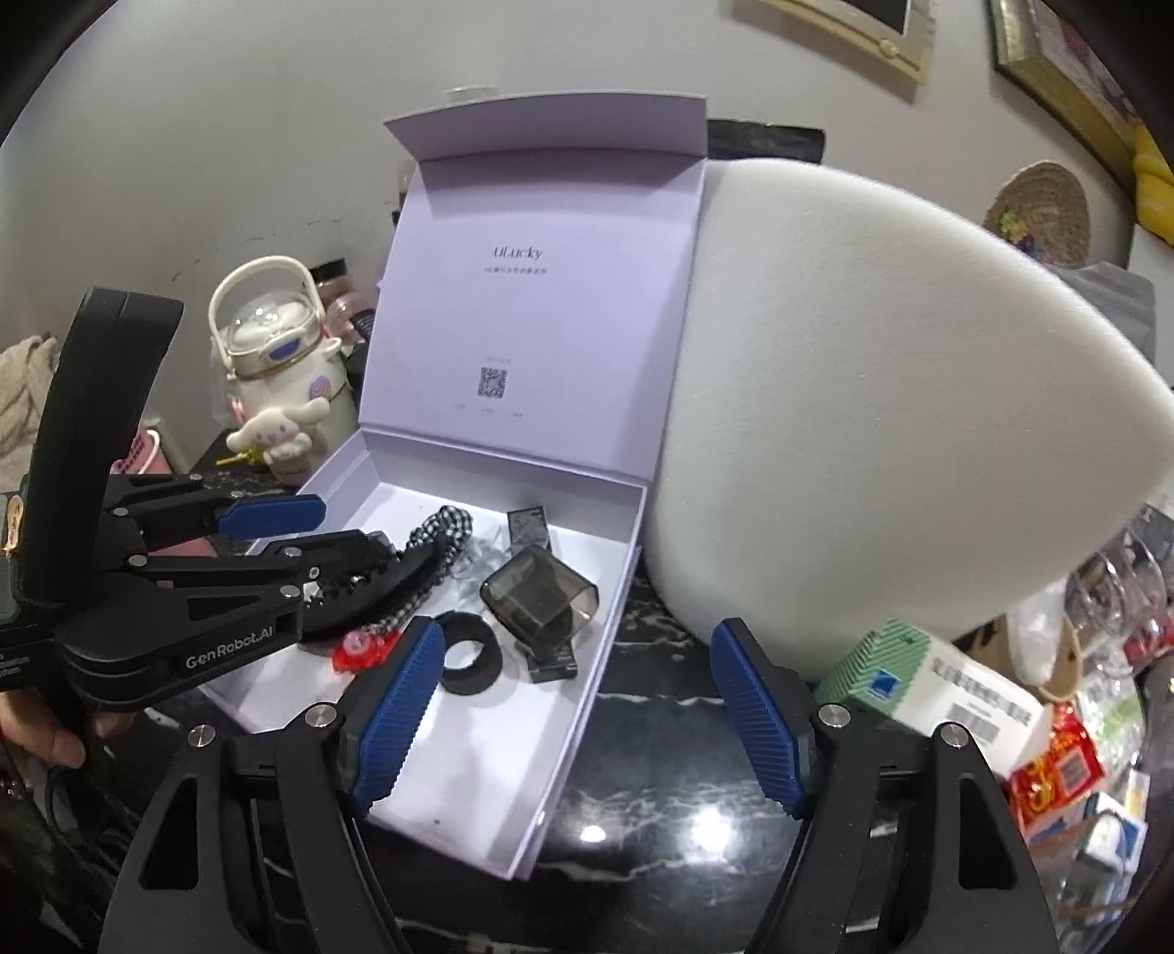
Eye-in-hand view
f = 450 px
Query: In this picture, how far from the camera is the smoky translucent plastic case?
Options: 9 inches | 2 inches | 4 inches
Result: 9 inches
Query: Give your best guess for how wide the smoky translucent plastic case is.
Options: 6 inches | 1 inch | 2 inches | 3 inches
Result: 2 inches
